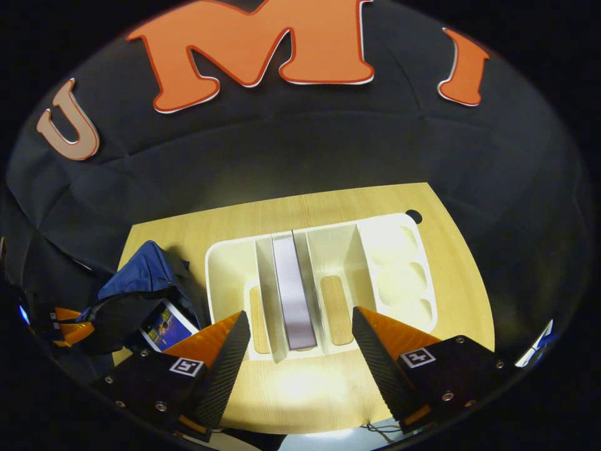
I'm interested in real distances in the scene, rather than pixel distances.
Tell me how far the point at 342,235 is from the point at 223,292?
0.254 m

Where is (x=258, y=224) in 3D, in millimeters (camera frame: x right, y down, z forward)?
(-118, -3, 562)

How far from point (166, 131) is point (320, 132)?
0.319 m

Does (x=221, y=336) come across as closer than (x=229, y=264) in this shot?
Yes

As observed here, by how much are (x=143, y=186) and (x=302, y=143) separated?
0.441 metres

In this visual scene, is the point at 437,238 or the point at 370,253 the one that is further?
the point at 437,238

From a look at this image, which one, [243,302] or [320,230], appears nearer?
[320,230]

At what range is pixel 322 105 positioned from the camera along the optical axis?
1.027ft

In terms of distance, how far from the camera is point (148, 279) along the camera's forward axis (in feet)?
1.192

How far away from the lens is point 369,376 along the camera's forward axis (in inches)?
11.80

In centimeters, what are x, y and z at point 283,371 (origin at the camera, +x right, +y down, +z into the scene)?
(-3.2, 36.0, 33.0)

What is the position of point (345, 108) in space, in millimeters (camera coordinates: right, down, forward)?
(90, -257, 323)

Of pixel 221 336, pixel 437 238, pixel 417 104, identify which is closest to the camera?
pixel 221 336

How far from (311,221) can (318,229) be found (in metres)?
0.216

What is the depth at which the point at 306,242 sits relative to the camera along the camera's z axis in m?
0.339

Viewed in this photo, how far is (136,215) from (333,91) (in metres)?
0.713

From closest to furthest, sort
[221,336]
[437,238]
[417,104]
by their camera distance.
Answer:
[221,336], [417,104], [437,238]

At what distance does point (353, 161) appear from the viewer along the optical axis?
1.549 ft

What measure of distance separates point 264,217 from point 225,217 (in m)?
0.125

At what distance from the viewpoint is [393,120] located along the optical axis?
352 millimetres

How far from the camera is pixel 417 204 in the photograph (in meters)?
0.564

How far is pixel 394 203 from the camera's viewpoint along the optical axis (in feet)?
1.859

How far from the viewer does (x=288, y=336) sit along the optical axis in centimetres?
18.2
